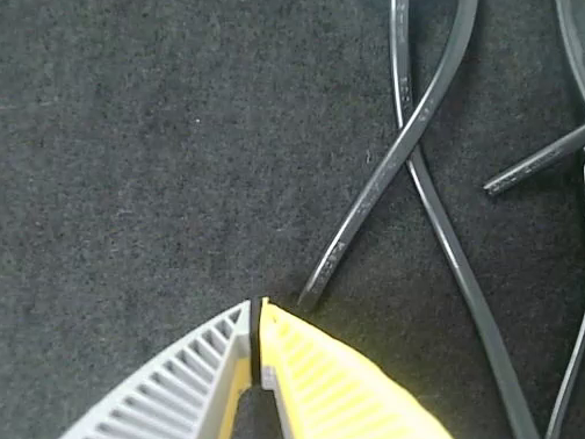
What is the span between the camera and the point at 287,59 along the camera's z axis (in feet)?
0.470

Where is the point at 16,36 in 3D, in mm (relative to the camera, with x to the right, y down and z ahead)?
(-76, -50, 145)

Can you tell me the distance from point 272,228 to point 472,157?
0.183 ft

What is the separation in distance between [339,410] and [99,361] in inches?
2.96

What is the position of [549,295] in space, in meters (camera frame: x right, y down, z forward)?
(0.066, 0.019, 0.136)

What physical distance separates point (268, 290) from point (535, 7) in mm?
104

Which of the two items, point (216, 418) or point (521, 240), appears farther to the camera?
point (521, 240)

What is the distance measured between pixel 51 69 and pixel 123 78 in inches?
0.79

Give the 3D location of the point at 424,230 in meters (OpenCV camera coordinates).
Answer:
(0.034, 0.003, 0.138)

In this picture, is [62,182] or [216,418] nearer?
[216,418]

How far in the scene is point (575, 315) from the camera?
0.136m

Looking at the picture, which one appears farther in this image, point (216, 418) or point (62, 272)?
point (62, 272)

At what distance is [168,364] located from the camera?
103mm

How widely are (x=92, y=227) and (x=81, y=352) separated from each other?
0.033 metres

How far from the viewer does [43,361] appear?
0.137 m

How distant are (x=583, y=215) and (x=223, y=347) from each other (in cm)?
9.8

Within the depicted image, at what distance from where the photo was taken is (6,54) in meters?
0.144

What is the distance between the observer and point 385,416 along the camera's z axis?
8.6 centimetres

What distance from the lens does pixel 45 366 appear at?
137 mm

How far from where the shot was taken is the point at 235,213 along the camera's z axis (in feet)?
0.459

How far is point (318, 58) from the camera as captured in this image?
0.143m
